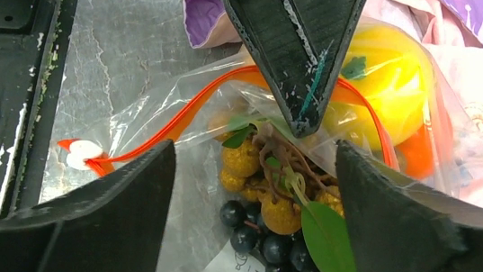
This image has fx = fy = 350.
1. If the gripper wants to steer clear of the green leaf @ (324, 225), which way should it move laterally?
Left.
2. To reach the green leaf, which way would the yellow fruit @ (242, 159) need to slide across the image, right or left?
Right.
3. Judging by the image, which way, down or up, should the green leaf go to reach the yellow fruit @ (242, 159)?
Up.
